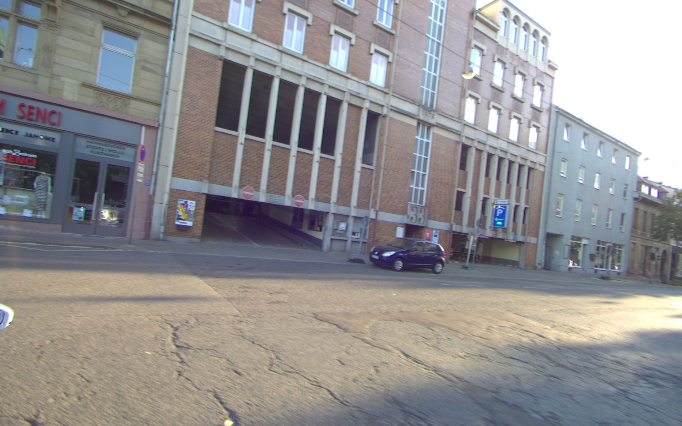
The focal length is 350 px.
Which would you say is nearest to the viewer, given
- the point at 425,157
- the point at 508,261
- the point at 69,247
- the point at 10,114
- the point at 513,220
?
the point at 69,247

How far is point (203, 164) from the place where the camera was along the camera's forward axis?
598 inches

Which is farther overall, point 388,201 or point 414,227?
point 414,227

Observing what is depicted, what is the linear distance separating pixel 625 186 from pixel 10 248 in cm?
4852

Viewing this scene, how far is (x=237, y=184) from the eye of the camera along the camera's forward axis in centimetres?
1590

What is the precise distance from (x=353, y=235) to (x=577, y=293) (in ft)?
36.0

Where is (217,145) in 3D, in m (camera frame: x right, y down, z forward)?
(-5.57, -3.32, 15.65)

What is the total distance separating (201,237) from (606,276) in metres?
32.6

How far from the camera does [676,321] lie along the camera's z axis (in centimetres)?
1090

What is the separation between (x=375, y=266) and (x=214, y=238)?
7978 millimetres

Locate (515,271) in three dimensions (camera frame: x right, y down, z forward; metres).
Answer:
(12.78, 3.45, 25.95)

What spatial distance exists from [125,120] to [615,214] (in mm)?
43274

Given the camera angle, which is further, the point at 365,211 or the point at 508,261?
the point at 508,261

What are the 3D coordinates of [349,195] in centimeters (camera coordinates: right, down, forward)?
(41, -143, 1946)

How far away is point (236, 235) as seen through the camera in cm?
1910

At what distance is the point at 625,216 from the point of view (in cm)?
3788

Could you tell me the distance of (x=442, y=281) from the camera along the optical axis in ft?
43.0

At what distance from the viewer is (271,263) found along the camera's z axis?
12192 millimetres

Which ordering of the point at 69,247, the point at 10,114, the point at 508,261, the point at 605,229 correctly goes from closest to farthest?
the point at 69,247 → the point at 10,114 → the point at 508,261 → the point at 605,229

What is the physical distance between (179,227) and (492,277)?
52.9 ft

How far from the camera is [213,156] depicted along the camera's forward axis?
51.1 ft

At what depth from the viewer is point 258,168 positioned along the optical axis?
16.6 metres

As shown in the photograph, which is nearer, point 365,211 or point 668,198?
point 365,211
